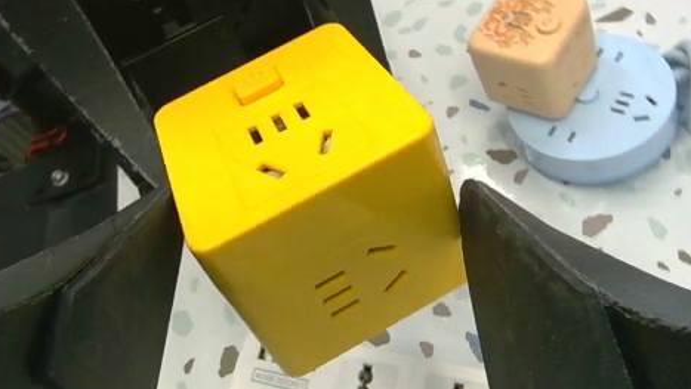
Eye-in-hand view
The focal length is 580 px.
1. Which side should I shove the peach socket cube near x=533, y=51 from, left or right, so it slides out of the frame across the more distant side edge?
right
2. Lowering the maximum range of a depth filter until one of the peach socket cube near x=533, y=51 or the yellow cube near x=307, y=169 is dropped, which goes first?
the peach socket cube
3. If you ran a tape measure from the lens to each object, which of the peach socket cube near x=533, y=51 or the yellow cube near x=307, y=169 would give the larger reading?
the peach socket cube
4. Sweeping your gaze up the frame from its lower edge, which would you notice first, the yellow cube near x=307, y=169 or the peach socket cube near x=533, y=51?
the yellow cube
